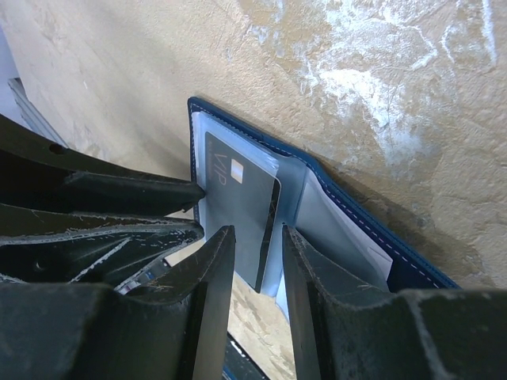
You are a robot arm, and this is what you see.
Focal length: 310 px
### The black credit card seen at (242, 190) sideways from the fingers: how far in meters?
Left 0.008 m

